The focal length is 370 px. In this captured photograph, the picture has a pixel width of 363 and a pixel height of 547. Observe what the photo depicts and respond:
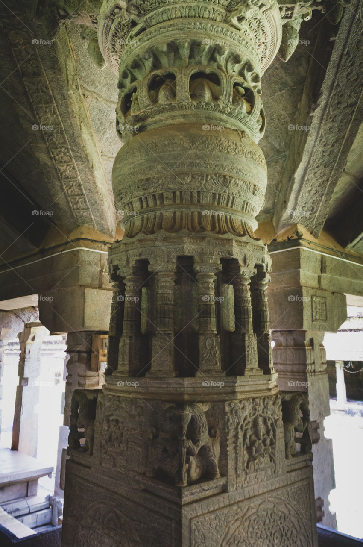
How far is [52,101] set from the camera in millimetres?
3881

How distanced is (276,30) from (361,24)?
1041 millimetres

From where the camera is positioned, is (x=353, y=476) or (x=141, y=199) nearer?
(x=141, y=199)

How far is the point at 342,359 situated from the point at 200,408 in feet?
37.2

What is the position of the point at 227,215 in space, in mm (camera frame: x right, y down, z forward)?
(294, -373, 2363)

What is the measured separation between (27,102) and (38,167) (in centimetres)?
71

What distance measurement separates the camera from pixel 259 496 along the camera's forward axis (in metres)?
2.04

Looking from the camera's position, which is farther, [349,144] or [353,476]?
[353,476]

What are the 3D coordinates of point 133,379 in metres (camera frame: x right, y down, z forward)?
(-0.28, 0.62, 2.15)

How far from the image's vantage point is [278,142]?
177 inches

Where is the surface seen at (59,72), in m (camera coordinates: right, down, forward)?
(-1.24, -2.04, 3.75)

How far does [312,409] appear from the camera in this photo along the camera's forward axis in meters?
4.12

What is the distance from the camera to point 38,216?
5.12 meters

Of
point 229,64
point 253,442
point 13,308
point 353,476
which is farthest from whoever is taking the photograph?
point 353,476

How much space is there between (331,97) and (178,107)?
221 centimetres

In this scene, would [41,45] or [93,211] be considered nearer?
[41,45]

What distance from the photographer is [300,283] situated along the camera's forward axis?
13.6 feet

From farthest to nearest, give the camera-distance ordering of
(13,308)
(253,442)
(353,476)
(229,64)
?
1. (353,476)
2. (13,308)
3. (229,64)
4. (253,442)

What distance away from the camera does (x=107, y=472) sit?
2.15m

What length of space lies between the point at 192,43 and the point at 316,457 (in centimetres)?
419

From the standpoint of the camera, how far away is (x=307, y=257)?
14.1ft

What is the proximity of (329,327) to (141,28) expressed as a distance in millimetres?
3618

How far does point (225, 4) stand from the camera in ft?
8.30
